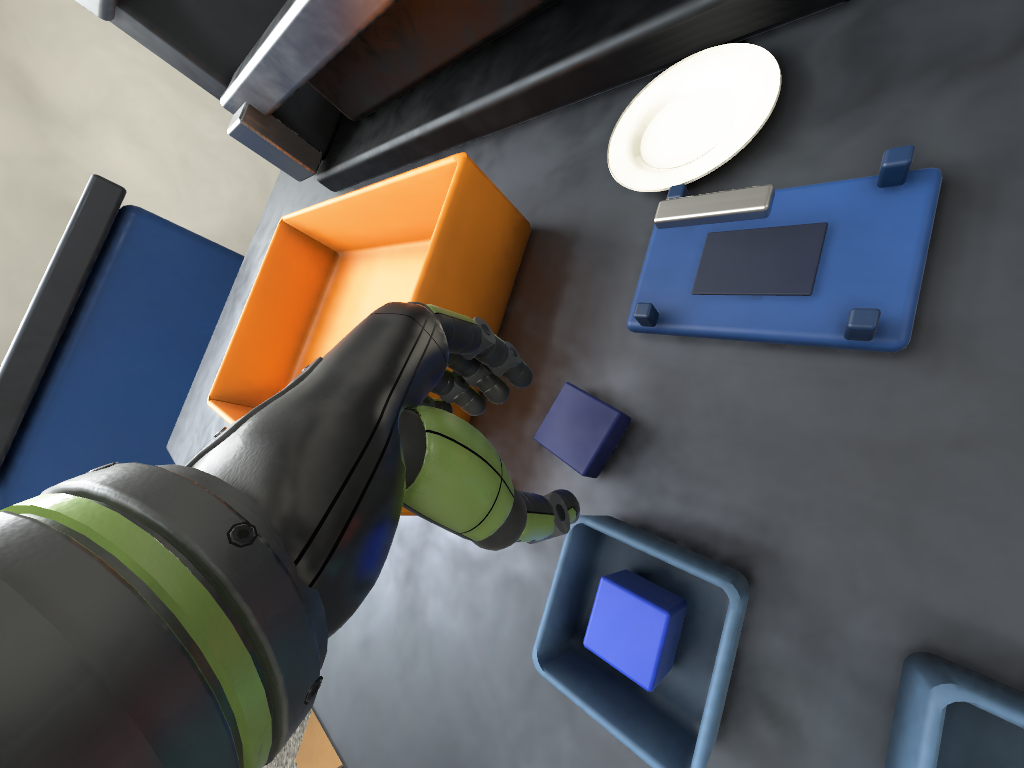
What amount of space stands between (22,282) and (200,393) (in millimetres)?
2106

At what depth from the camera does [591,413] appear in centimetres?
22.8

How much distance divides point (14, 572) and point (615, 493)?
0.224 m

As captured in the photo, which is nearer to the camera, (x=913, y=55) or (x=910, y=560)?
(x=910, y=560)

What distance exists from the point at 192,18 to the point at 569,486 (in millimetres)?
738

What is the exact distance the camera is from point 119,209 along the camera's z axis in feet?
3.042

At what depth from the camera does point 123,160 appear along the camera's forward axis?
80.63 inches

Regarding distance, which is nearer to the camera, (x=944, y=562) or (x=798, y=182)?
(x=944, y=562)

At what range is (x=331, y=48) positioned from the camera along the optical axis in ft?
1.271

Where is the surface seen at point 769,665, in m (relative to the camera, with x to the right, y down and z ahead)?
(0.114, 0.125, 0.165)

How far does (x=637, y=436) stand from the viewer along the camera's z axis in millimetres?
227

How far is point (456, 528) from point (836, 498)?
0.172 m

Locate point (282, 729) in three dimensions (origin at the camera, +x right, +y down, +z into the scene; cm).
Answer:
(-3.6, 5.4, 5.8)

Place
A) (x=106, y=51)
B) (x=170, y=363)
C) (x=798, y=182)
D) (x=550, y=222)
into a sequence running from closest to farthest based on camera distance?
(x=798, y=182) → (x=550, y=222) → (x=170, y=363) → (x=106, y=51)

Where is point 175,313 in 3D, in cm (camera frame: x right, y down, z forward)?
(-92.0, -19.3, 101.5)

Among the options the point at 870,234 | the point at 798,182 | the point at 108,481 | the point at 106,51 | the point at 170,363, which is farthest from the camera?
the point at 106,51

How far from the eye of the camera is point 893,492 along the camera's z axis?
15.7 centimetres

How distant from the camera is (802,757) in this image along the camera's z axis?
152 millimetres

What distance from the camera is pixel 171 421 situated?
3.430 ft

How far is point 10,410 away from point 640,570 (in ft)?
4.382

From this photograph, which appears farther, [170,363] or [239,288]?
[170,363]

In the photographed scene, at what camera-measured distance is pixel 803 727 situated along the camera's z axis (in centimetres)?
15.4

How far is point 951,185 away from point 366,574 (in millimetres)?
286
